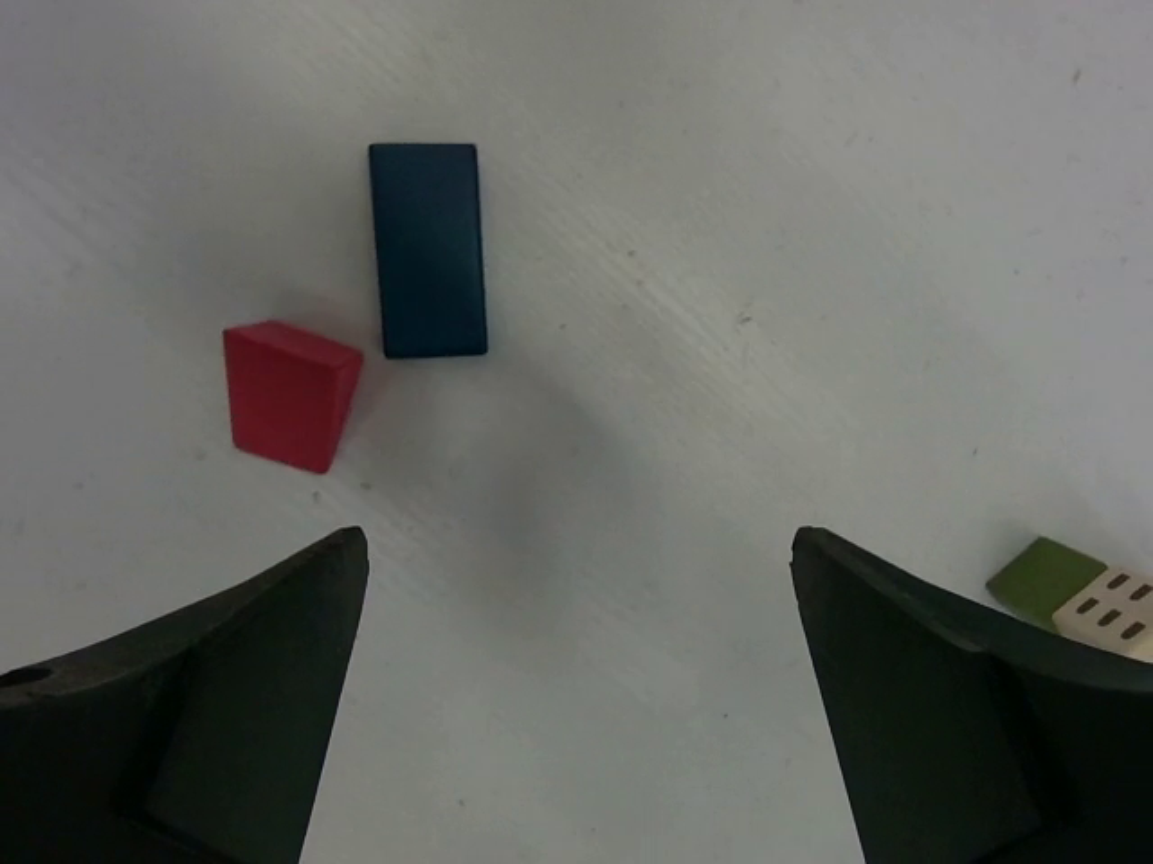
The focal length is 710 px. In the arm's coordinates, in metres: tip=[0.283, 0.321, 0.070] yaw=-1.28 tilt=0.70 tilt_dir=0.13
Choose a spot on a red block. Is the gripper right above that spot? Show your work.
Red block: at (294, 377)
Going straight down, the gripper lands at: (554, 452)
Offset right in the image ≈ -0.072 m
Offset up in the image ≈ 0.027 m
Image right, in the arm's axes = (cos(yaw), sin(yaw)) = (cos(-1.28), sin(-1.28)) = (0.287, -0.958)
Image up, in the arm's axes = (-sin(yaw), cos(yaw)) = (0.958, 0.287)
Move = offset right × image right + offset up × image up = -0.072 × (0.287, -0.958) + 0.027 × (0.958, 0.287) = (0.005, 0.077) m
Target = tip + move = (0.283, 0.321) + (0.005, 0.077) = (0.288, 0.398) m
Distance to move = √(0.005² + 0.077²) = 0.077 m
Lined up (within 0.02 m)? 0.077 ≥ 0.02, so no
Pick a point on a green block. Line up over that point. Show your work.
Green block: at (1051, 571)
Going straight down, the gripper lands at: (554, 452)
Offset right in the image ≈ 0.175 m
Offset up in the image ≈ -0.046 m
Image right, in the arm's axes = (cos(yaw), sin(yaw)) = (cos(-1.28), sin(-1.28)) = (0.287, -0.958)
Image up, in the arm's axes = (-sin(yaw), cos(yaw)) = (0.958, 0.287)
Move = offset right × image right + offset up × image up = 0.175 × (0.287, -0.958) + (-0.046) × (0.958, 0.287) = (0.006, -0.181) m
Target = tip + move = (0.283, 0.321) + (0.006, -0.181) = (0.289, 0.140) m
Distance to move = √(0.006² + (-0.181)²) = 0.181 m
Lined up already (within 0.02 m)? 0.181 ≥ 0.02, so no
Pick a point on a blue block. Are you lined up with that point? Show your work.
Blue block: at (426, 184)
Going straight down, the gripper lands at: (554, 452)
Offset right in the image ≈ -0.036 m
Offset up in the image ≈ 0.080 m
Image right, in the arm's axes = (cos(yaw), sin(yaw)) = (cos(-1.28), sin(-1.28)) = (0.287, -0.958)
Image up, in the arm's axes = (-sin(yaw), cos(yaw)) = (0.958, 0.287)
Move = offset right × image right + offset up × image up = -0.036 × (0.287, -0.958) + 0.080 × (0.958, 0.287) = (0.066, 0.057) m
Target = tip + move = (0.283, 0.321) + (0.066, 0.057) = (0.349, 0.378) m
Distance to move = √(0.066² + 0.057²) = 0.087 m
Lined up (within 0.02 m)? 0.087 ≥ 0.02, so no
